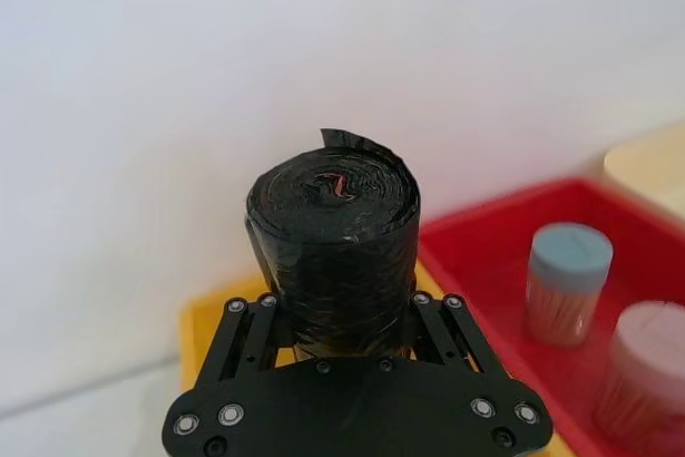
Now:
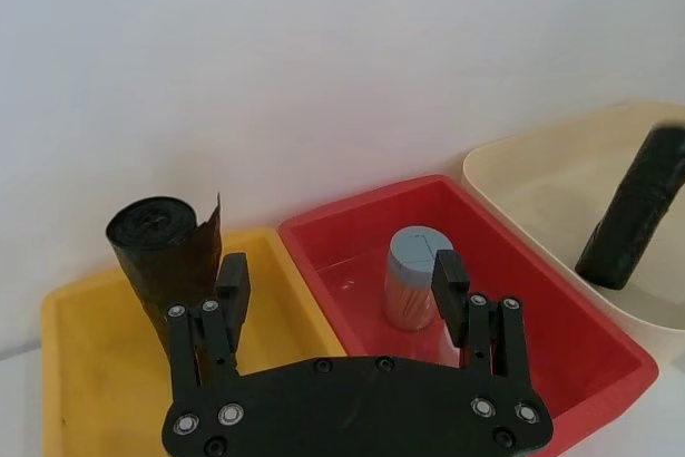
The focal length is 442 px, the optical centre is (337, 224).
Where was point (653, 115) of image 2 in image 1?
out of view
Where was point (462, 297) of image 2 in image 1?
on the gripper
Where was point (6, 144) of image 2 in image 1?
[155, 158]
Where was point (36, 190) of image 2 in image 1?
[178, 202]
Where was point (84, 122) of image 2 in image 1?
[220, 133]
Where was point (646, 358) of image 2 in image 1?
out of view
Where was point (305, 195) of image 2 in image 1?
[429, 204]
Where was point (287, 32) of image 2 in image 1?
[408, 30]
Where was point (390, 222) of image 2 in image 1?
[523, 230]
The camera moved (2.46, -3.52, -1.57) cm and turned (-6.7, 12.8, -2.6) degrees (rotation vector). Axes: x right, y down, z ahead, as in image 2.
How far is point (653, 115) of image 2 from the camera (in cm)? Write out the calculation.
Match in image 1: out of view, so can't triangulate
Depth: about 55.9 cm
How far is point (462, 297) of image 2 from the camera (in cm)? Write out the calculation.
Match in image 1: it moves with the camera, so can't triangulate
Depth: about 15.1 cm
